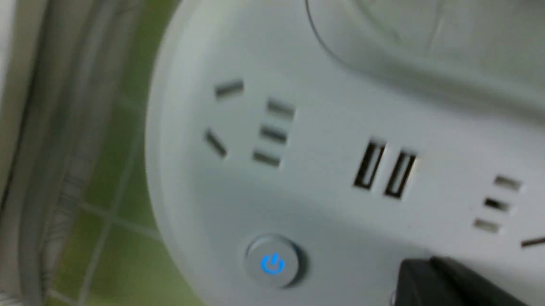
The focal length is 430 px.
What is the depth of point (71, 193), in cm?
15.0
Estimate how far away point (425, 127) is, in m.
0.11
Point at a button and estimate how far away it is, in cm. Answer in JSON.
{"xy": [271, 257], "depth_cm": 11.6}
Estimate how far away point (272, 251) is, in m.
0.12
